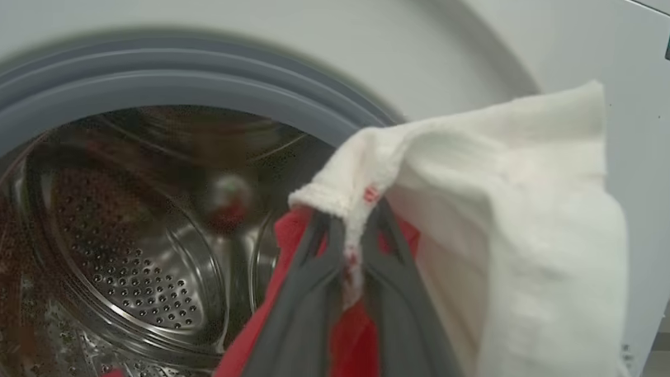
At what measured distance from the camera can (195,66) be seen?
160 millimetres

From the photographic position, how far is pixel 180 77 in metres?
0.16

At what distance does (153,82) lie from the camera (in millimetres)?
160

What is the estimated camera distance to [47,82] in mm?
152

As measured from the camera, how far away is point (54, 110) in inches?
6.20

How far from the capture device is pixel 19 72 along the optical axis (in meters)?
0.15

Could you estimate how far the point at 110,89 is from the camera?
0.16 m

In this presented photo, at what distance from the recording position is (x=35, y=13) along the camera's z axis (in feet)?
0.47
